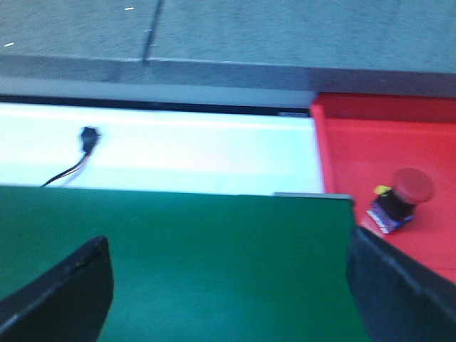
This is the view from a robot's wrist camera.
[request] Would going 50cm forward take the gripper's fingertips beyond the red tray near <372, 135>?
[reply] Yes
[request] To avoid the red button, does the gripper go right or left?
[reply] Left
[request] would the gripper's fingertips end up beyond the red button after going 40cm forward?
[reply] Yes
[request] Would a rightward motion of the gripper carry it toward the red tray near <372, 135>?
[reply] Yes
